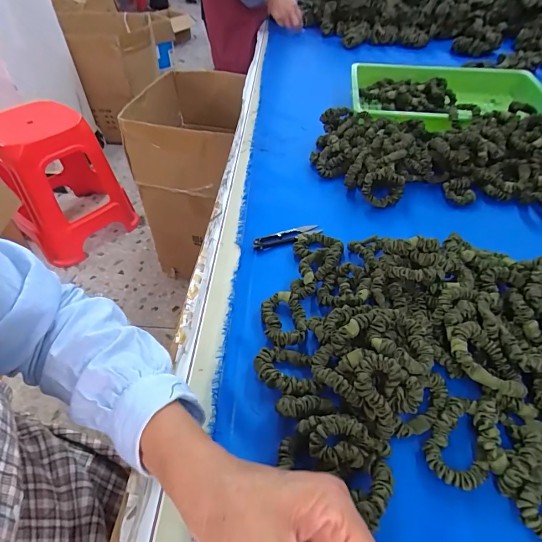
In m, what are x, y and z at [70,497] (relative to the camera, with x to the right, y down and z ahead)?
(-0.191, 0.215, 0.343)

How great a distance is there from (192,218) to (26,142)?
0.61 m

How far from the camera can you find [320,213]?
1.826 ft

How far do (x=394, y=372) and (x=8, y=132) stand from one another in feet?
4.60

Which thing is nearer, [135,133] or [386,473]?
[386,473]

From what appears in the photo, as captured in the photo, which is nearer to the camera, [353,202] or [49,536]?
[49,536]

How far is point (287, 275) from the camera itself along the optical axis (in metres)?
0.45

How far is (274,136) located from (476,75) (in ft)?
1.61

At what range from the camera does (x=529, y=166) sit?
553 mm

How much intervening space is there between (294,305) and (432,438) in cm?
18.3

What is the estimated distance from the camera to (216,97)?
1.20 m

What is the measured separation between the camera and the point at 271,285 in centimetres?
43.6

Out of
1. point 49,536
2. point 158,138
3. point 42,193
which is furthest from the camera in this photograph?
point 42,193

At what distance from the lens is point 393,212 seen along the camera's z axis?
1.828ft

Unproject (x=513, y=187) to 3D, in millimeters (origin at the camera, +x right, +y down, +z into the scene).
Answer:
(365, -126, 544)

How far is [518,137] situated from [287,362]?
1.774 feet

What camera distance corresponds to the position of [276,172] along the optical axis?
60.4 cm

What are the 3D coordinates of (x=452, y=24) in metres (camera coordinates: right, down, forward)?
(0.556, -0.753, 1.103)

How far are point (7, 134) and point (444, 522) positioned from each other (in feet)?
4.84

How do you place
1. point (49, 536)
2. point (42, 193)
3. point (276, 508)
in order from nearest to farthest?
point (276, 508)
point (49, 536)
point (42, 193)

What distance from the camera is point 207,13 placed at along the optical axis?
3.849 ft

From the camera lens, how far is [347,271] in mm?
435

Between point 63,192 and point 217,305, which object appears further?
point 63,192
